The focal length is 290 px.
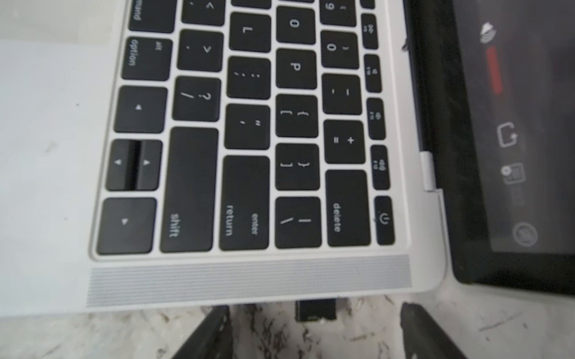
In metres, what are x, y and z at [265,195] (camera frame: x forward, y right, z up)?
(0.104, -0.007, -0.005)

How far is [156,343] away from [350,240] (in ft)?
0.230

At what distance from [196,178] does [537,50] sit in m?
0.115

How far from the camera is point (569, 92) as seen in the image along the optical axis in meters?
0.071

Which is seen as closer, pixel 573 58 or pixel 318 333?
pixel 573 58

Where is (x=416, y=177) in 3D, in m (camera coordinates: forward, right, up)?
(0.109, 0.051, 0.001)

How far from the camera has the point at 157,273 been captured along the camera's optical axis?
0.325ft

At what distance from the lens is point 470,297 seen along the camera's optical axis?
109 mm

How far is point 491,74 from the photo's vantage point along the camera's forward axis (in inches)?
3.62

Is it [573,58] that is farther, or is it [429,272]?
[429,272]

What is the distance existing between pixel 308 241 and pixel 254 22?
0.269 feet

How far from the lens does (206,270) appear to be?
3.94 inches

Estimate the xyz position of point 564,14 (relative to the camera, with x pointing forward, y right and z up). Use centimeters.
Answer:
(7.1, 7.7, 4.3)

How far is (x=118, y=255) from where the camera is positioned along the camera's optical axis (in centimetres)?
9.8

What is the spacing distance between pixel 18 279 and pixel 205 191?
0.193ft

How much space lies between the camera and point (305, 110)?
0.358 feet

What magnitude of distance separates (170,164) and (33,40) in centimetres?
6.3

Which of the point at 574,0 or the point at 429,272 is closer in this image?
the point at 574,0

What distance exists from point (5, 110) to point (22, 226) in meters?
0.037

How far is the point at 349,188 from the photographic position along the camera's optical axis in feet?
0.350

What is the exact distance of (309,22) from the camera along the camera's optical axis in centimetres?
11.4
